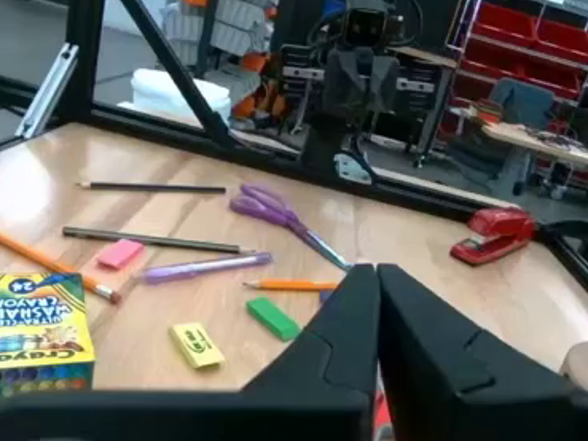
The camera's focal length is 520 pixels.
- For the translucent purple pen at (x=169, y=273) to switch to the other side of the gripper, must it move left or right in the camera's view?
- right
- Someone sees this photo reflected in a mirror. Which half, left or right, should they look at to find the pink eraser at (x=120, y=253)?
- right
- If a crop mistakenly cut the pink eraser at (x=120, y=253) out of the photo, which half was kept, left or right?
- right
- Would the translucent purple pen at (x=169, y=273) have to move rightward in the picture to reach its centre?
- yes
